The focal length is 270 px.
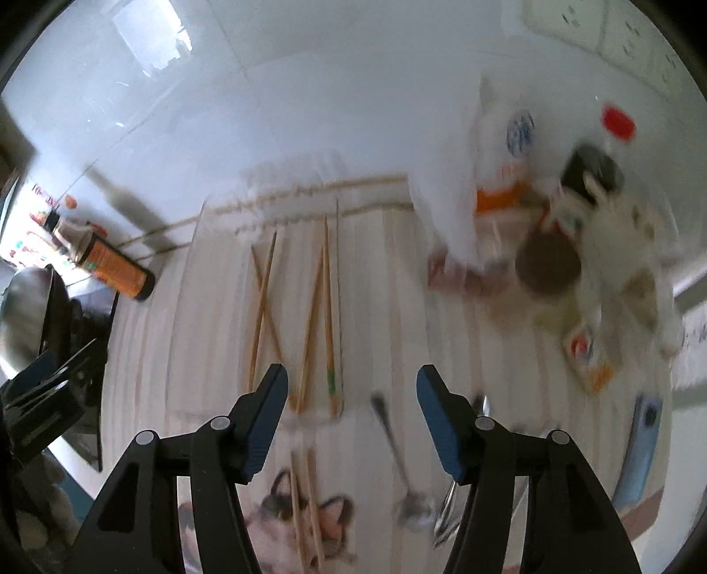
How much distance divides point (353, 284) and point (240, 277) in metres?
0.154

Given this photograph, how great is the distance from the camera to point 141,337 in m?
0.340

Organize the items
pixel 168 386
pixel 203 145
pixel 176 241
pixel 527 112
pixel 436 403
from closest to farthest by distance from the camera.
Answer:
pixel 436 403 → pixel 527 112 → pixel 203 145 → pixel 168 386 → pixel 176 241

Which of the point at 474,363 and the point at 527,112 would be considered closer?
the point at 527,112

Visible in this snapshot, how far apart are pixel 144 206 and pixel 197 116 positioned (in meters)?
0.199

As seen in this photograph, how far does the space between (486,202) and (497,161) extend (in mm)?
38

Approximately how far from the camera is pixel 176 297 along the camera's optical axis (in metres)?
0.351

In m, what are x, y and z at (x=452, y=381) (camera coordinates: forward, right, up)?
(0.247, 0.097, -0.080)

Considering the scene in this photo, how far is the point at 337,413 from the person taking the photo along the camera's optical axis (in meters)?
0.256

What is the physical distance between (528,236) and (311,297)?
229 mm

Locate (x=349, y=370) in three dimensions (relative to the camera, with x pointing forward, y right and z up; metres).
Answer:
(0.270, -0.004, -0.071)

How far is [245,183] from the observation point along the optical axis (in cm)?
29.8

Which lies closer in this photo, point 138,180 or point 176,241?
point 138,180

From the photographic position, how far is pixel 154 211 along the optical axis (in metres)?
0.320

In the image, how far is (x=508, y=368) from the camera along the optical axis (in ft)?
0.786

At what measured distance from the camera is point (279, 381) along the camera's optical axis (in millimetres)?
101

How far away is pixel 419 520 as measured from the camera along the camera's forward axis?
0.655 ft

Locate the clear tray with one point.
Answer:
(185, 318)
